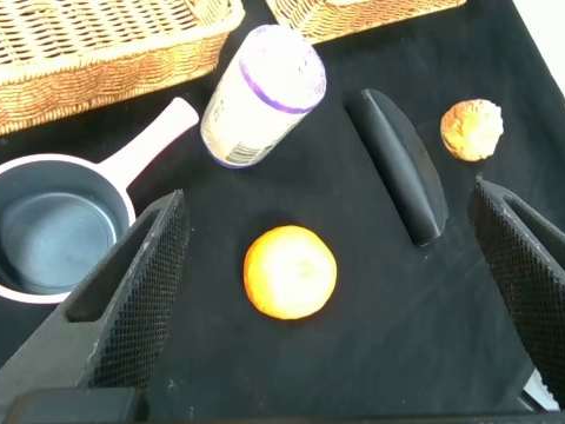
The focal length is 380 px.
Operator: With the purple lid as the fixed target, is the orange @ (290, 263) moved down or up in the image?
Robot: up
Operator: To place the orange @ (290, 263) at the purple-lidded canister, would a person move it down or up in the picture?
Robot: up
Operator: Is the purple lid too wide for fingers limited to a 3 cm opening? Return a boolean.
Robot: True
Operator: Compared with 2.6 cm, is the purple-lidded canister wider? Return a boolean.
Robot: True
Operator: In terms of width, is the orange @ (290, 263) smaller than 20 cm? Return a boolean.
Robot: True
